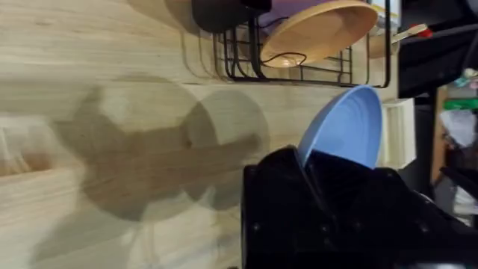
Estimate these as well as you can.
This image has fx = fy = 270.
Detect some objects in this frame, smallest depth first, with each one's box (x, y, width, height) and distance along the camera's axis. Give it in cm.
- white plastic bag: [0, 115, 53, 61], 26.3 cm
- orange plate: [261, 0, 117, 68], 43.0 cm
- black wire dish rack: [214, 0, 177, 88], 43.1 cm
- white plastic bag: [440, 110, 37, 37], 177.5 cm

